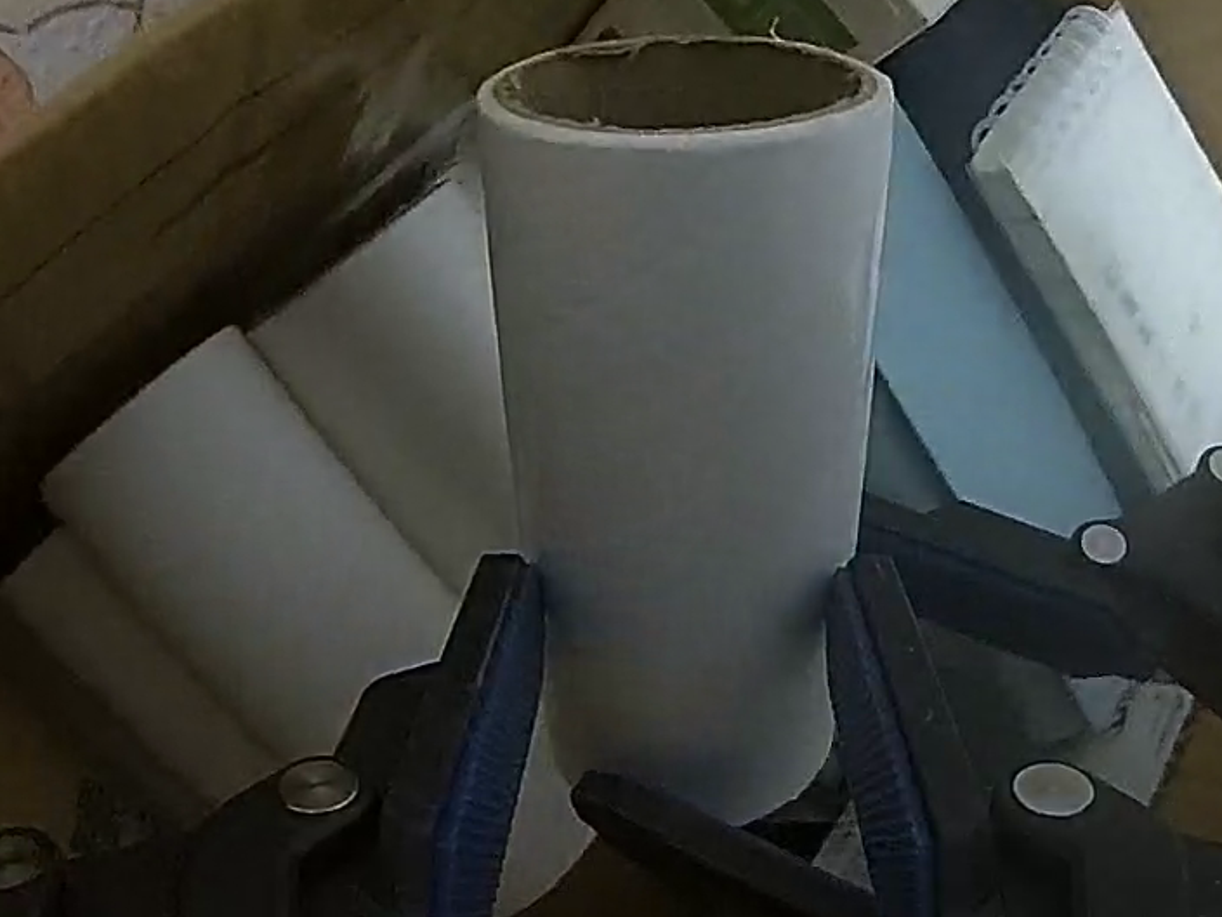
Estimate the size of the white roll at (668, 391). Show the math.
Real size ≈ 8.5 cm
Opposite edges: (644, 778), (690, 40)
Apparent size = √((690 - 644)² + (778 - 40)²) = 739 px
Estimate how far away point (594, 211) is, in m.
0.09
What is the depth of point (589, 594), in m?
0.11
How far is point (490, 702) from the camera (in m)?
0.09
